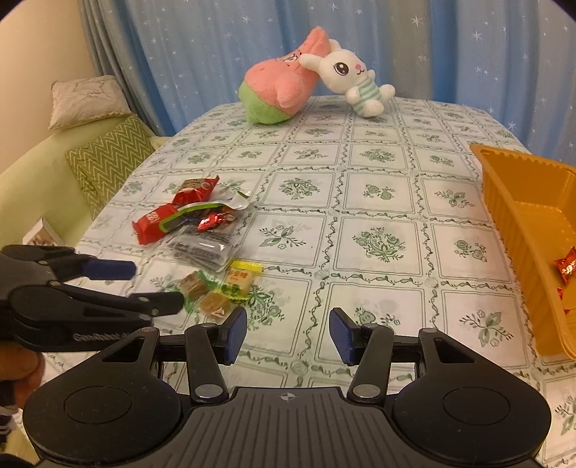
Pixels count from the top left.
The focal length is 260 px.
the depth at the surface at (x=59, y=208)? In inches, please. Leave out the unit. 35.5
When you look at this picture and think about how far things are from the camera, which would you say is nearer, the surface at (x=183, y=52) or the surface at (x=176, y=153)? surface at (x=176, y=153)
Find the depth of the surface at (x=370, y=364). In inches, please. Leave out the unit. 2.7
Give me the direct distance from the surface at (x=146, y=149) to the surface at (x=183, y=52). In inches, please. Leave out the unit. 19.0
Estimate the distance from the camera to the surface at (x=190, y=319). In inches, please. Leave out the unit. 9.0
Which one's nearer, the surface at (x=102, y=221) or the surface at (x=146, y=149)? surface at (x=102, y=221)
